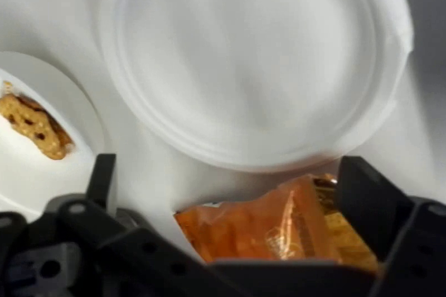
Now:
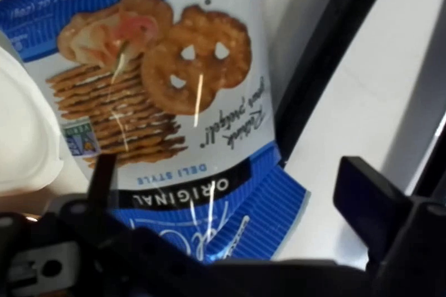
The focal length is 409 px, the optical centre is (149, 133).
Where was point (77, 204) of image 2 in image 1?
on the gripper
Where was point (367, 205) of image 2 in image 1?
on the gripper
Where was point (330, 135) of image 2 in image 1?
out of view
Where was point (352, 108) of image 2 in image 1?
out of view
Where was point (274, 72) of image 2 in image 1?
out of view
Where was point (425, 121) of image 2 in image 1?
out of view
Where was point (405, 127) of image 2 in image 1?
out of view
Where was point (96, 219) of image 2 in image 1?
on the gripper
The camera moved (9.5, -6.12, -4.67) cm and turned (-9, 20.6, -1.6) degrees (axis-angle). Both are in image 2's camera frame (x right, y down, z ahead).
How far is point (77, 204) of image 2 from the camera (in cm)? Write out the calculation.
Match in image 1: it moves with the camera, so can't triangulate
Estimated depth ≈ 11.6 cm
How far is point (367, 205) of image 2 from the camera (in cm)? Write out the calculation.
Match in image 1: it moves with the camera, so can't triangulate
Estimated depth ≈ 13.7 cm
